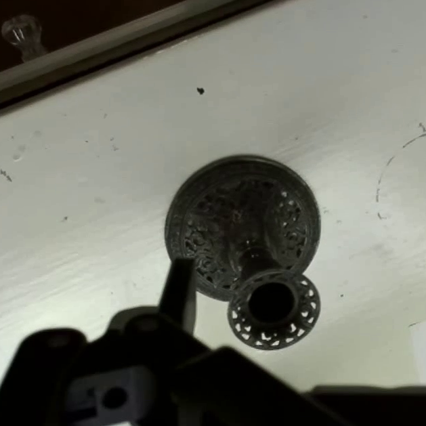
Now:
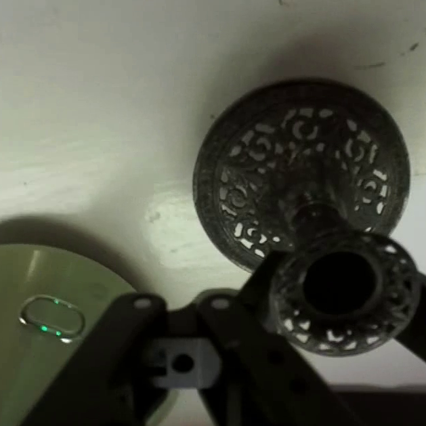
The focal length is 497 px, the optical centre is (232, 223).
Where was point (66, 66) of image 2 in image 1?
hidden
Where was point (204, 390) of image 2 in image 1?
on the gripper
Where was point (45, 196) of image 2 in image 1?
hidden
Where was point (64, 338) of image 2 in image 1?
out of view
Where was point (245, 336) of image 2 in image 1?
on the gripper
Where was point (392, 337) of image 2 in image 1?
on the gripper
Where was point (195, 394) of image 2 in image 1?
on the gripper
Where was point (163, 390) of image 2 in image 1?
on the gripper
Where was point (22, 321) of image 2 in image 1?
out of view
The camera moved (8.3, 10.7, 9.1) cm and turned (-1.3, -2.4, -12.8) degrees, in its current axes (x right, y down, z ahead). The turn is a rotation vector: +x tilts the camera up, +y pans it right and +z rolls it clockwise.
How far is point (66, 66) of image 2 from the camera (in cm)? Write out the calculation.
In image 1: hidden, so can't triangulate
Depth by eye: about 22.3 cm
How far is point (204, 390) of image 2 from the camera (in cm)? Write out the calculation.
In image 1: it moves with the camera, so can't triangulate
Depth by eye: about 12.3 cm
